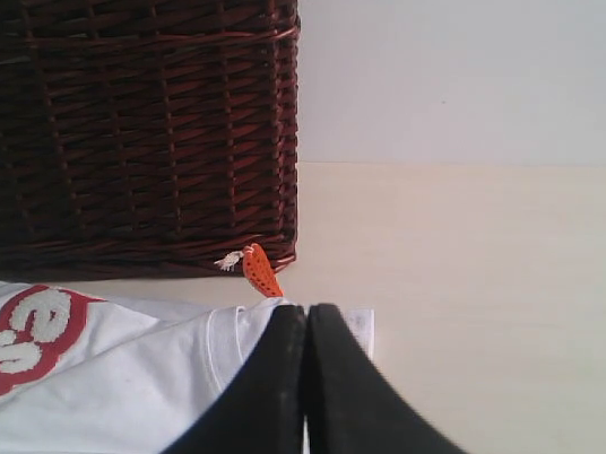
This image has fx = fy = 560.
Pixel <301, 68> is farther from the camera than pixel <35, 325> by 19.7 centimeters.
Seen from the camera, pixel <458, 118> lies at a depth of 64.3 centimeters.
The range from the camera to pixel <438, 210> is 57.5 centimeters.
Pixel <368, 396> is at a depth of 8.2 centimeters.
